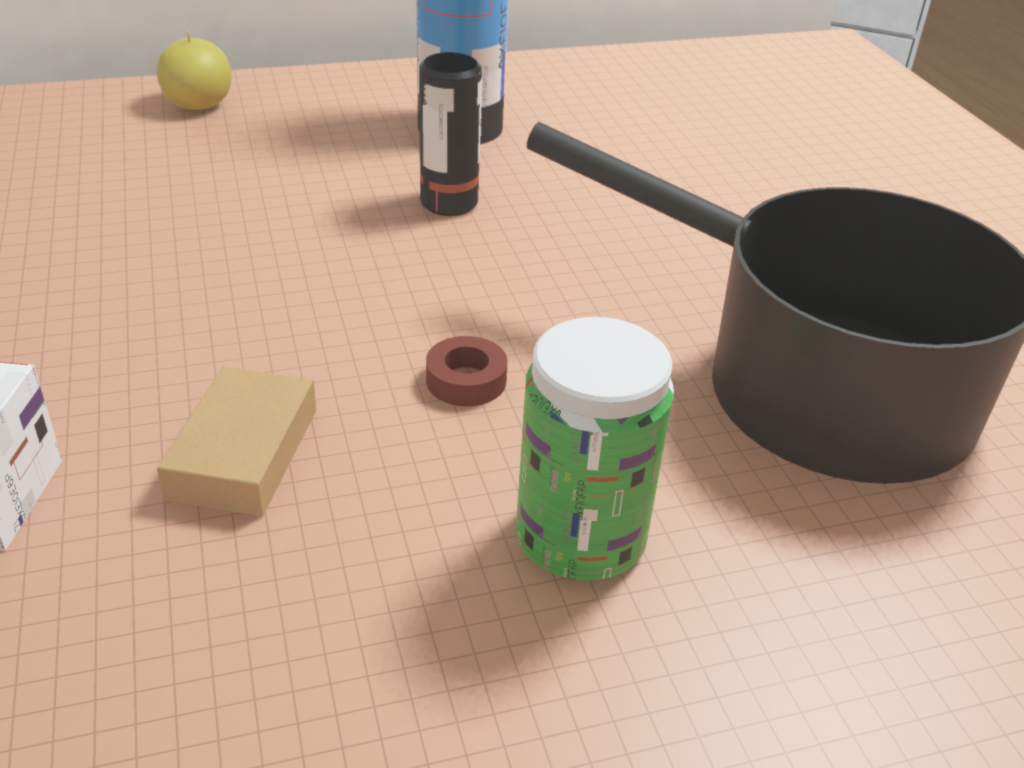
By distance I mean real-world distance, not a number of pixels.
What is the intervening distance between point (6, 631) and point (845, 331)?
512 millimetres

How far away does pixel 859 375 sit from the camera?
662 millimetres

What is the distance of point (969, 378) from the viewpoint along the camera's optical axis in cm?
66.4

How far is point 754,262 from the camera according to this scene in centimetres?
80.0

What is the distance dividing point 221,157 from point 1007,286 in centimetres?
70.4

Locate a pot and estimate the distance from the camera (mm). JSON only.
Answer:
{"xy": [857, 286], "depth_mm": 841}

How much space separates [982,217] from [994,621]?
508 millimetres

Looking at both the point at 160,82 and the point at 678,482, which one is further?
the point at 160,82

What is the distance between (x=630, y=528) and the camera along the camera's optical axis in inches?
24.10

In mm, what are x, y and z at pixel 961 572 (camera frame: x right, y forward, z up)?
(274, 655, -115)

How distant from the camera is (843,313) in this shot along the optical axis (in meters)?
0.857

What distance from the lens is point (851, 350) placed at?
0.654 metres

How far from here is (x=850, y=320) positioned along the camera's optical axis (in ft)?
2.809

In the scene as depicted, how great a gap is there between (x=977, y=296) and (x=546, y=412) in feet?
1.278

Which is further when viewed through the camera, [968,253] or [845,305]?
[845,305]

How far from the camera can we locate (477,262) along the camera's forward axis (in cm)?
90.7

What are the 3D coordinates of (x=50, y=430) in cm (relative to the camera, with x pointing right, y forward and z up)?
(-29.1, 67.6, -2.9)
